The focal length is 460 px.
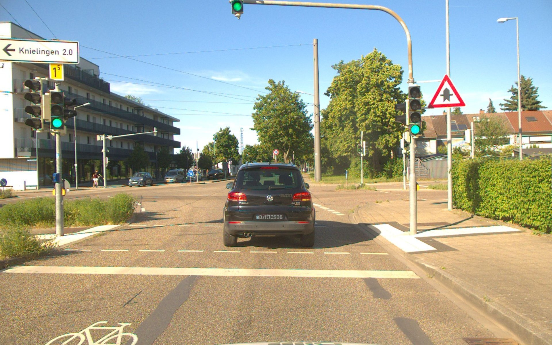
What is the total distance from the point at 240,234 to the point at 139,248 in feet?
6.70

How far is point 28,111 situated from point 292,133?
29.9 metres

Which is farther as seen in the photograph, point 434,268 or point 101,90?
point 101,90

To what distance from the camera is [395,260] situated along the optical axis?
8.04 meters

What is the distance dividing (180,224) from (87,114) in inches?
2230

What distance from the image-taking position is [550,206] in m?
9.57

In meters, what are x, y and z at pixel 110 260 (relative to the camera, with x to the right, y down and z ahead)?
(-2.84, 1.45, 7.78)

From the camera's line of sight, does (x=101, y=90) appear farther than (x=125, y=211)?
Yes

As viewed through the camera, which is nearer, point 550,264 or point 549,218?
point 550,264

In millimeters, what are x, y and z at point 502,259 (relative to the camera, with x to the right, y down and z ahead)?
(3494, 1343, 7289)

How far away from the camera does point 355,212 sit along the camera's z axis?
15.6 meters

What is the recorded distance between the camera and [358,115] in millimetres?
39977

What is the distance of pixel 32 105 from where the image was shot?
1998 inches

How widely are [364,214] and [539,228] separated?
5.25 meters

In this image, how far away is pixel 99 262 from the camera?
754cm

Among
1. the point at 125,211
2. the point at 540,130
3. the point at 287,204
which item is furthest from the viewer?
the point at 540,130

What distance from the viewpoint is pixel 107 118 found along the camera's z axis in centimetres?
7042

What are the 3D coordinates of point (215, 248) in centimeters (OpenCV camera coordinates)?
(-127, 147, 910)

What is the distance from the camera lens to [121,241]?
32.5ft

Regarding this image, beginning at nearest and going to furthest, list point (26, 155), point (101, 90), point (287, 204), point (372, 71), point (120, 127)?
point (287, 204) < point (372, 71) < point (26, 155) < point (101, 90) < point (120, 127)

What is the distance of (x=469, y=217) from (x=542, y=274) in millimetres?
7104

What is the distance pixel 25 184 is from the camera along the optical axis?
154ft

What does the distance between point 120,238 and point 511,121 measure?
64.1m
